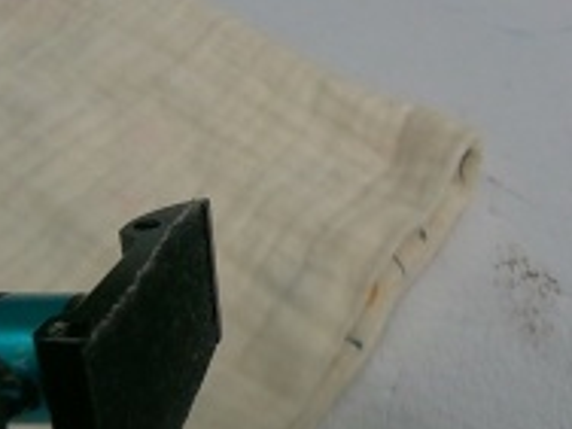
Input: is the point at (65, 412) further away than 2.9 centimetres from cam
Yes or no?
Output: yes
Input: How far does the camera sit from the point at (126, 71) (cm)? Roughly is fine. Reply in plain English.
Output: The range from the camera to the point at (126, 71) is 21 centimetres.
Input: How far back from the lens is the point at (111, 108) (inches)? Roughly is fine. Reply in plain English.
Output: The distance from the camera to the point at (111, 108) is 8 inches.
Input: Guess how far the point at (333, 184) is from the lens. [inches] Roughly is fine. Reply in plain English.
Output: The point at (333, 184) lies at roughly 7 inches from the camera.
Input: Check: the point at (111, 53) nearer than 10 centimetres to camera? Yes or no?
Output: no
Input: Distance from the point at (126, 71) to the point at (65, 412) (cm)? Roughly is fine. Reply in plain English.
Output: The 3D distance between the point at (65, 412) and the point at (126, 71) comes to 16 centimetres.
